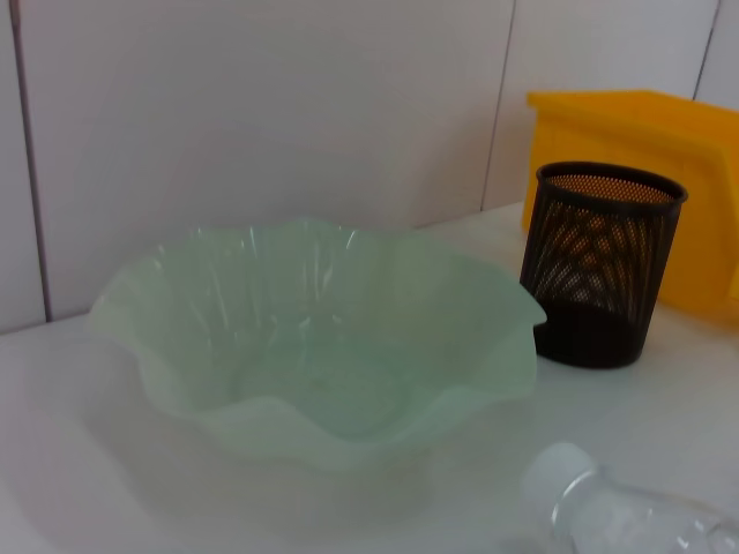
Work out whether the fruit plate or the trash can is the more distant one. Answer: trash can
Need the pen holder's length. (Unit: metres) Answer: 0.126
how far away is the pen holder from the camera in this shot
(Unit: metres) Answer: 0.388
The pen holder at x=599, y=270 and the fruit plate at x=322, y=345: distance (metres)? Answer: 0.161
